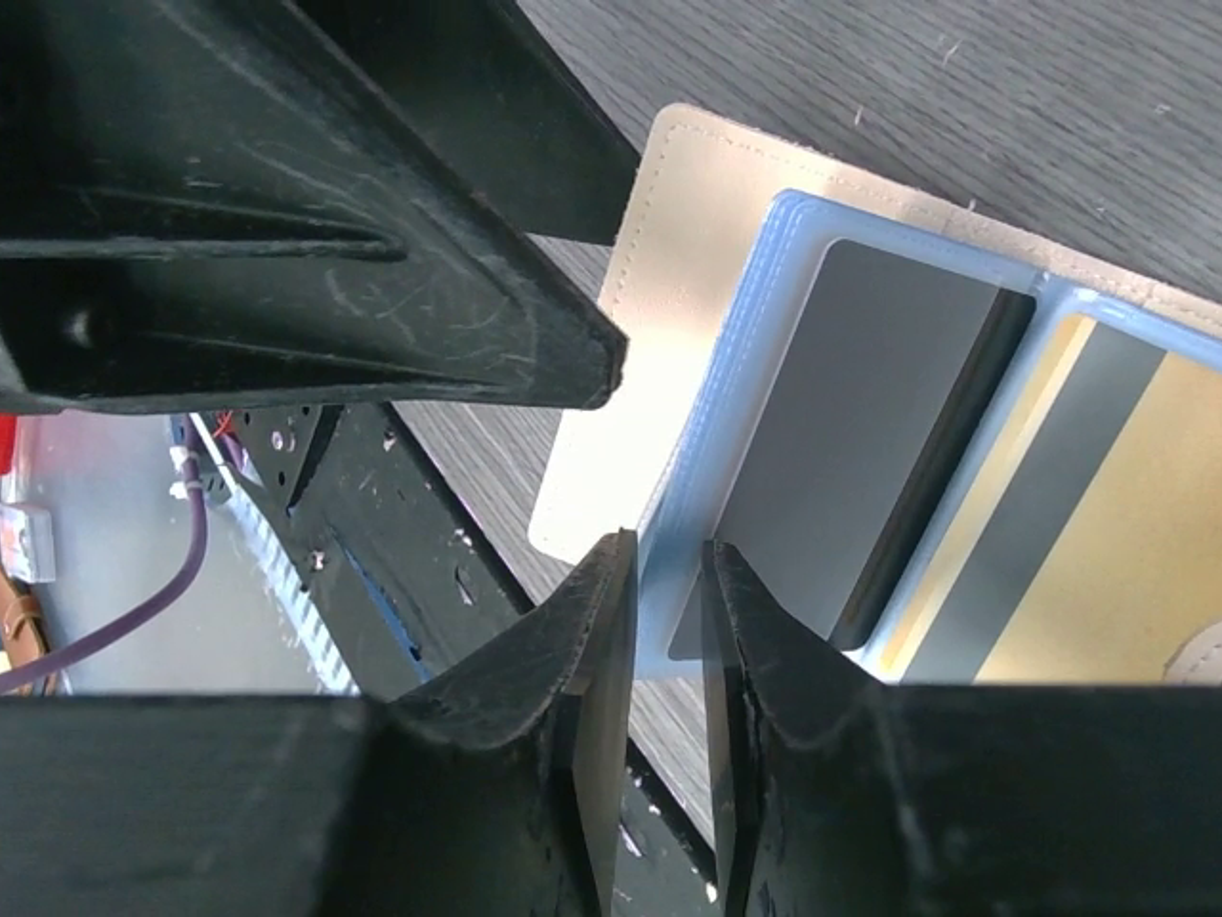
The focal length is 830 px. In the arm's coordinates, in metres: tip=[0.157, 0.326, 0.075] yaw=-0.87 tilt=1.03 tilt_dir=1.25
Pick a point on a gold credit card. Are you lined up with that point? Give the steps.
Gold credit card: at (1165, 495)
Spot straight below the gripper: (834, 522)
Gap right in the image ~ 0.070 m
Gap up in the image ~ 0.012 m
Image right, in the arm's axes = (cos(yaw), sin(yaw)) = (cos(-0.87), sin(-0.87)) = (0.645, -0.764)
Image up, in the arm's axes = (-sin(yaw), cos(yaw)) = (0.764, 0.645)
Move = gap right * image right + gap up * image up = 0.070 * (0.645, -0.764) + 0.012 * (0.764, 0.645) = (0.054, -0.046) m
New position = tip + move = (0.157, 0.326) + (0.054, -0.046) = (0.211, 0.280) m
Distance to move = sqrt(0.054**2 + (-0.046)**2) = 0.071 m
Lined up (within 0.02 m)? 0.071 >= 0.02, so no
